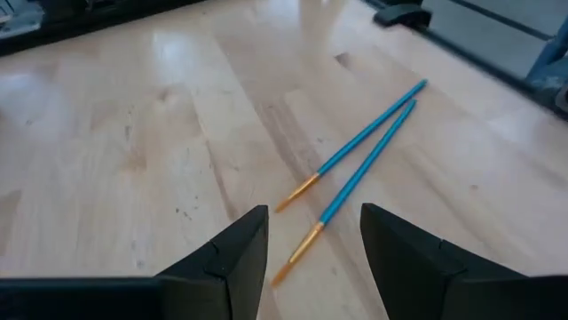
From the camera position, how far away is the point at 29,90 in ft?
1.033

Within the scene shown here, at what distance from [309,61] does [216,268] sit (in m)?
0.254

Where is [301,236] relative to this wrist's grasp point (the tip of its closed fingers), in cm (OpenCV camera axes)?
(-0.2, 2.2, 5.3)

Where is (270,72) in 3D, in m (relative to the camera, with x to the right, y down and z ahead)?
(-0.015, -0.087, 0.277)

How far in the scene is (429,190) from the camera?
171 mm

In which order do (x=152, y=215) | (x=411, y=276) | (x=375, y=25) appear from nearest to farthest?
(x=411, y=276)
(x=152, y=215)
(x=375, y=25)

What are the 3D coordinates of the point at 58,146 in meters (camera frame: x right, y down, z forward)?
(-0.196, -0.014, 0.244)

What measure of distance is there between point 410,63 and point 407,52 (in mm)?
19

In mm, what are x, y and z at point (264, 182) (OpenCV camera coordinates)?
(-15, 13, 191)

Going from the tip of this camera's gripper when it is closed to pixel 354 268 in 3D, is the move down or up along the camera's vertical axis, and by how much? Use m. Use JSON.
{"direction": "down", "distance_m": 0.035}

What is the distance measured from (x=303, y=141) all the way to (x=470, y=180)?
0.109 meters

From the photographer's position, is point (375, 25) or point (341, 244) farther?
point (375, 25)

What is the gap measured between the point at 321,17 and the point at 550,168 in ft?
0.893

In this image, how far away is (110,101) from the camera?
27.9 centimetres

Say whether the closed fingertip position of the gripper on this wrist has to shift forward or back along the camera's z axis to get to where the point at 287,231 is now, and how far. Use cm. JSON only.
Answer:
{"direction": "forward", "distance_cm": 5.6}

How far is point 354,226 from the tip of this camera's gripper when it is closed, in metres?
0.062

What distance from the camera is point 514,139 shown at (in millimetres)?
188

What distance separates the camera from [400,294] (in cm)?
7.7

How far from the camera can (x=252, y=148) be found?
0.697 feet

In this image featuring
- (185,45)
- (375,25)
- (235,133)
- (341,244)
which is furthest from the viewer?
(185,45)

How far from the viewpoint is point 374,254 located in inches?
3.63

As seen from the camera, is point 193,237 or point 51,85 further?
point 51,85

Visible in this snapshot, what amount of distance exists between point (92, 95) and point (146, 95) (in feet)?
0.208

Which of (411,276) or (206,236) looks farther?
(206,236)

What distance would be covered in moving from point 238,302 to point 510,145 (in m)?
0.202

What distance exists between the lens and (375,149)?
195mm

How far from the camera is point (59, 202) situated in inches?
7.95
